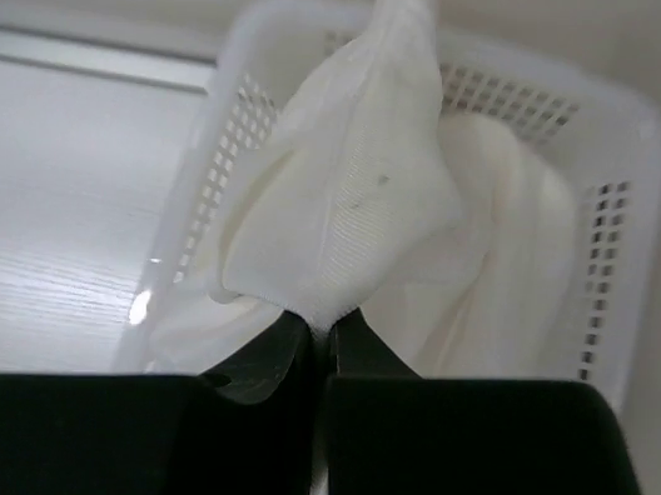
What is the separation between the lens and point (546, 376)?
13.30 inches

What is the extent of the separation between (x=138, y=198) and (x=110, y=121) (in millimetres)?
69

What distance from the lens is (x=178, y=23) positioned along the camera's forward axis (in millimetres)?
348

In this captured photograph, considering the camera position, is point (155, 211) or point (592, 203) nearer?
point (592, 203)

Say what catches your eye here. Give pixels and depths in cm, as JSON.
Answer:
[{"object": "clothing", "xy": [343, 198], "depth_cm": 13.3}, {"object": "basket", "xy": [641, 166], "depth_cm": 31.0}]

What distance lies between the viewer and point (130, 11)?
34.6cm

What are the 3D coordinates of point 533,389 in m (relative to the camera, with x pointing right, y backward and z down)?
(0.014, -0.034, 0.010)

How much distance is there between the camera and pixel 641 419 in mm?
319

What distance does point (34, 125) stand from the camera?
40.2cm

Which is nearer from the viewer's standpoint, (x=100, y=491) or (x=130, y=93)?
(x=100, y=491)

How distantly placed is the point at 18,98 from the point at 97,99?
0.064m

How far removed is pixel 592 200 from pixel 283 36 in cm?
24.3

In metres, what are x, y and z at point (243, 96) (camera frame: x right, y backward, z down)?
(-0.055, -0.307, -0.095)

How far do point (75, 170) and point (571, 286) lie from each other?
15.40 inches

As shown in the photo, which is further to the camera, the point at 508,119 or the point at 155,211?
the point at 155,211

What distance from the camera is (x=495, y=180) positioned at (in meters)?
0.329

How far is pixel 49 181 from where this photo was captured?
15.65 inches

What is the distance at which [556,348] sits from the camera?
1.110 ft
